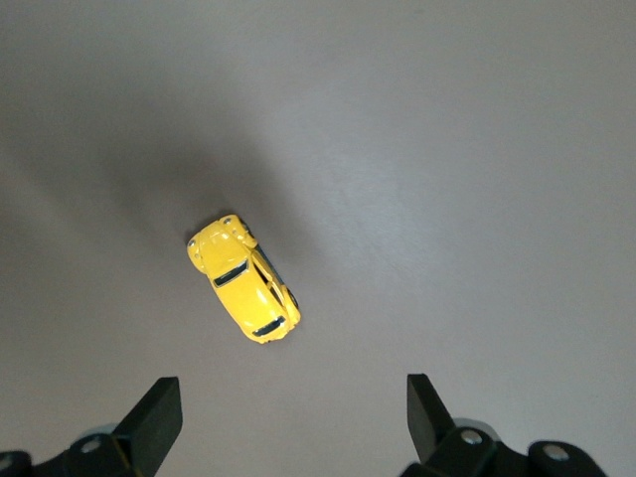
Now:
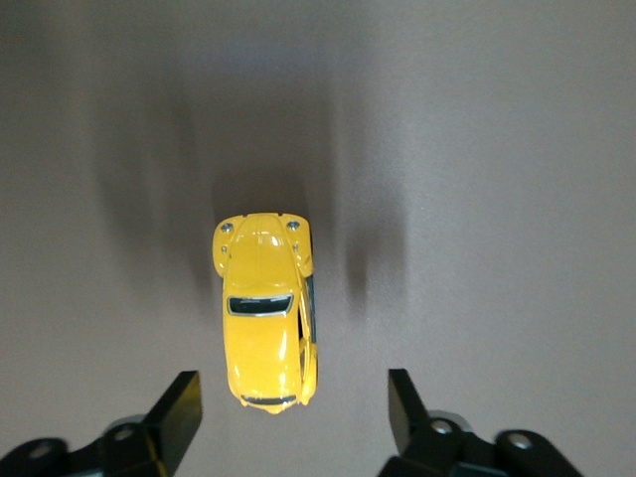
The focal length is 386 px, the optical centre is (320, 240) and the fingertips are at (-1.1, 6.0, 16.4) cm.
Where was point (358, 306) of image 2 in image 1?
[297, 250]
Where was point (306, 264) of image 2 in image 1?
[247, 239]
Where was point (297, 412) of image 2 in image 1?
[298, 332]
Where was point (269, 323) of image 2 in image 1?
[242, 280]
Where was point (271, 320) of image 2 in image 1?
[242, 278]
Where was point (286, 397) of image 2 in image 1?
[278, 318]
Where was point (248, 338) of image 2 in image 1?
[236, 296]
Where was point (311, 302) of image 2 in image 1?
[267, 260]
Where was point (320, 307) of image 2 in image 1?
[275, 261]
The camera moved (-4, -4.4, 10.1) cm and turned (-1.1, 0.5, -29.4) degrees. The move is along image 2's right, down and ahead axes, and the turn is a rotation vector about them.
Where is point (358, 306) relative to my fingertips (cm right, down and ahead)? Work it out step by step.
In image 1: (297, 250)
Lens distortion: small
Without the rotation = (297, 250) rotated by (1.1, -0.5, 29.4) degrees = (294, 229)
Parallax in y = 229 - 306 = -77 px
Pixels from centre = 229 - 240 = -11 px
Depth = (focal length * move down - pixels from centre * move ahead) / parallax = (386 * (-4.4) - (-11) * 10.1) / (-77) = (-1698.4 - (-111.1)) / (-77) = -1587.3 / (-77) = 20.6 cm
Right of the camera = (x - centre x) * depth / focal length = (358 - 320) * 20.6 / 386 = 2.0 cm
Down from the camera = (y - centre y) * depth / focal length = (306 - 240) * 20.6 / 386 = 3.5 cm
From the fingertips = (right, down, depth) - fingertips = (2.0, 3.5, 20.6) - (-1.1, 6.0, 16.4) = (3.1, -2.5, 4.2) cm
Between the fingers? no
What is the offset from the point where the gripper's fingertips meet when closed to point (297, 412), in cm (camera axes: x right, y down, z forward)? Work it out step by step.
In image 1: (298, 332)
Lens distortion: small
Without the rotation = (298, 332) rotated by (1.1, -0.5, 29.4) degrees = (254, 301)
Parallax in y = 301 - 412 = -111 px
Pixels from centre = 301 - 240 = 61 px
Depth = (focal length * move down - pixels from centre * move ahead) / parallax = (386 * (-4.4) - 61 * 10.1) / (-111) = (-1698.4 - 616.1) / (-111) = -2314.5 / (-111) = 20.9 cm
Right of the camera = (x - centre x) * depth / focal length = (297 - 320) * 20.9 / 386 = -1.2 cm
Down from the camera = (y - centre y) * depth / focal length = (412 - 240) * 20.9 / 386 = 9.3 cm
From the fingertips = (right, down, depth) - fingertips = (-1.2, 9.3, 20.9) - (-1.1, 6.0, 16.4) = (-0.1, 3.3, 4.5) cm
Between the fingers? no
